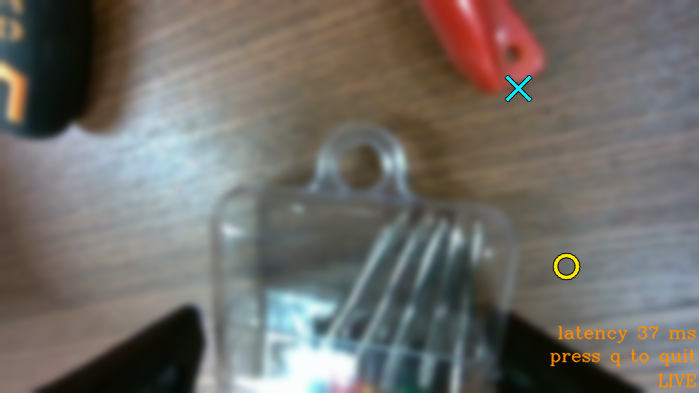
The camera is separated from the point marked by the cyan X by 8 cm.
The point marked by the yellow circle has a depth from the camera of 9 cm.
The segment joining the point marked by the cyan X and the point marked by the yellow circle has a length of 5 cm.
